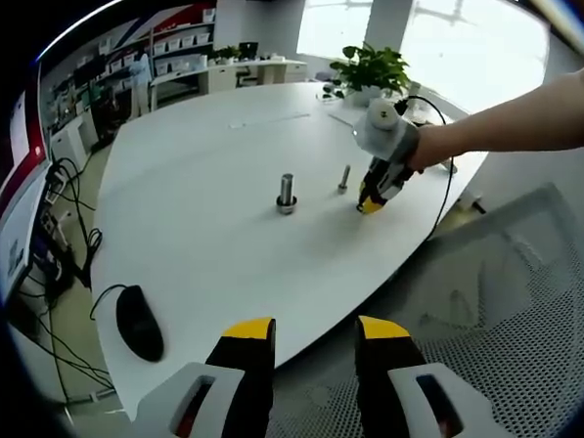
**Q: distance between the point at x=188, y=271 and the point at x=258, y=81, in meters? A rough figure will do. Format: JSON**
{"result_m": 4.40}

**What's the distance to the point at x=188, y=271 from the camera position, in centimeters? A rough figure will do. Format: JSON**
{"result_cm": 27}

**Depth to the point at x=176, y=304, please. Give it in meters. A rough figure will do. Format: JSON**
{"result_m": 0.23}

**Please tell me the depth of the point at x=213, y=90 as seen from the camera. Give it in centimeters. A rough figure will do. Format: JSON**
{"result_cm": 242}

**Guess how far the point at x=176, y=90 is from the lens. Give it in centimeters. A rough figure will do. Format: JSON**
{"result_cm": 385}

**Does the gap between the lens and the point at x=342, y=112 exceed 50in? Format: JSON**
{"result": false}

